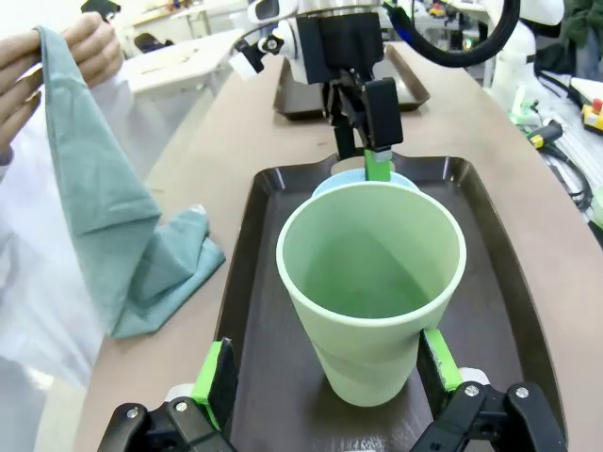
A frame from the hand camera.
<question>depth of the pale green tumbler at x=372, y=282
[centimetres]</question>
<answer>about 20.9 cm</answer>
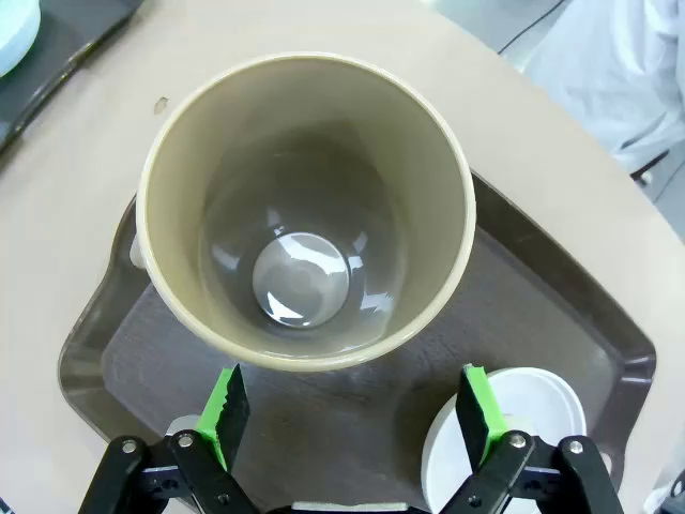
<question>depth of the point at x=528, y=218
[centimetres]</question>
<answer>about 23.6 cm</answer>
